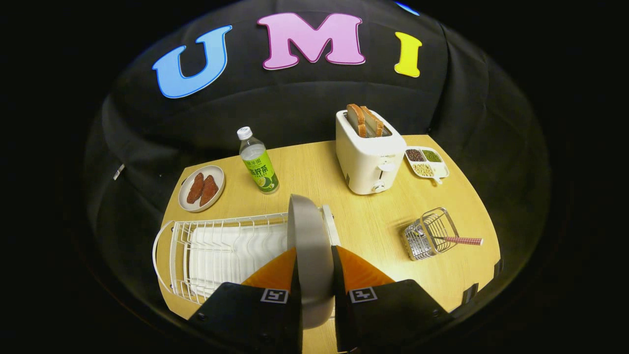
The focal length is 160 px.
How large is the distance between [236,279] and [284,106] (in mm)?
598

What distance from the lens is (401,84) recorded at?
487mm

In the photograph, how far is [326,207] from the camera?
285 millimetres

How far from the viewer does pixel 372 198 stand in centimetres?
40.8

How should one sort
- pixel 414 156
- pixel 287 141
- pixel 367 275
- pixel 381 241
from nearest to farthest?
pixel 367 275 → pixel 381 241 → pixel 414 156 → pixel 287 141

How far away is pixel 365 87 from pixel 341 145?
33.1cm

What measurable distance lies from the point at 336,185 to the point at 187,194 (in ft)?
1.67

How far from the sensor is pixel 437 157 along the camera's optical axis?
472 mm

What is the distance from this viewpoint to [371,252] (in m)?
0.31

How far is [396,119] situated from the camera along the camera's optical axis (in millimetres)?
652

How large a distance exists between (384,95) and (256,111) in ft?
1.65

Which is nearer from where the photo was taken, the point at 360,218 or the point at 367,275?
the point at 367,275

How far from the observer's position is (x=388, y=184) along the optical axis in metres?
0.39

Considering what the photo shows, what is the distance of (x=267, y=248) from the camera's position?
31.6cm

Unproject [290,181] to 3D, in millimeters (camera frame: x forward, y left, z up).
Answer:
(467, 84, 8)

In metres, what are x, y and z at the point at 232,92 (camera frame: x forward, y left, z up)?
(0.380, 0.277, 0.337)

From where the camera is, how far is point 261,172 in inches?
14.05

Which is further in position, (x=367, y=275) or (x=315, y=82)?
(x=315, y=82)

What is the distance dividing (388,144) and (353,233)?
23.8cm

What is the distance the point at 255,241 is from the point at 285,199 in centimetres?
15.0

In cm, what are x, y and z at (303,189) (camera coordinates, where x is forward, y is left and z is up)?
(44.4, 4.1, -1.7)

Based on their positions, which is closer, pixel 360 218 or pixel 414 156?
pixel 360 218

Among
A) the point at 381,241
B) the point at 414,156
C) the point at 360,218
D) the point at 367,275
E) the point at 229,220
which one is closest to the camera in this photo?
the point at 367,275
